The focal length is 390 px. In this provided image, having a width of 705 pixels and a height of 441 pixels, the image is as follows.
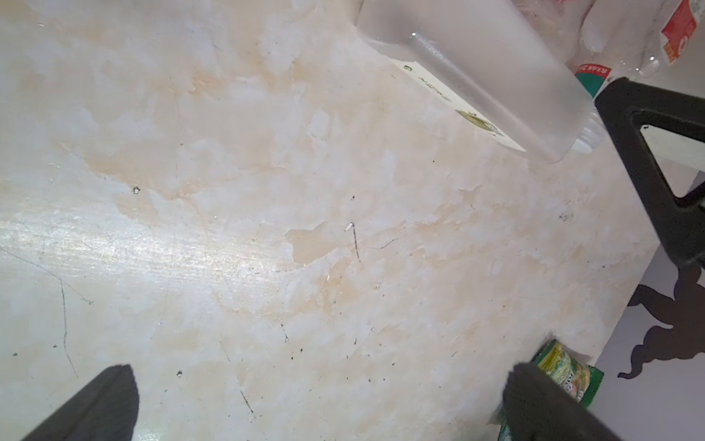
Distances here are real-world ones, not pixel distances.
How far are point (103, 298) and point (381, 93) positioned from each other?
0.20 metres

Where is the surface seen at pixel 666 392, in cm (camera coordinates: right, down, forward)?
(44.6, 22.5, 64.7)

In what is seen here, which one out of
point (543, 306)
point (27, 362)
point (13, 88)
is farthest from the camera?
point (543, 306)

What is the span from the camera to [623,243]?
0.54 metres

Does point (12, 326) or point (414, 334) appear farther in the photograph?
point (414, 334)

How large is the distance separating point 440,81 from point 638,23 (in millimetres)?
195

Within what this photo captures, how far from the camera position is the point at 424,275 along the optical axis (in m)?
0.35

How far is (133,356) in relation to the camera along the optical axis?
240mm

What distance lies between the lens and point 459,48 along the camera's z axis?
0.21 metres

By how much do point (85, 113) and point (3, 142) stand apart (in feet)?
0.12

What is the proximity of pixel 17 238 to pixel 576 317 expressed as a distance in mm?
588

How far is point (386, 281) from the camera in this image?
13.14 inches

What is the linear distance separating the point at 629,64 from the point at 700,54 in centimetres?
10.7

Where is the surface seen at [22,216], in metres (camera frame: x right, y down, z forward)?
(-0.160, -0.002, 0.177)

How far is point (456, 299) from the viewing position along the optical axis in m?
0.40

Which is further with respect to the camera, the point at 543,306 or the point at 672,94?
the point at 543,306

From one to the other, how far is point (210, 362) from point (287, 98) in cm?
17.4

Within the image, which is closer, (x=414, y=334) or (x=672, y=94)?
(x=672, y=94)

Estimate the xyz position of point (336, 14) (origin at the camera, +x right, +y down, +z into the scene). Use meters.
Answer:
(-0.010, -0.112, 0.217)

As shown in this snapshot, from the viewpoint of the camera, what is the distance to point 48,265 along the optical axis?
19.3cm

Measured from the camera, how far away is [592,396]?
60.2cm

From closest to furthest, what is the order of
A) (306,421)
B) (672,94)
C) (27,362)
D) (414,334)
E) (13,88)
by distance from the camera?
(13,88) < (672,94) < (27,362) < (306,421) < (414,334)

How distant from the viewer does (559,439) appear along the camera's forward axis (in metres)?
0.09
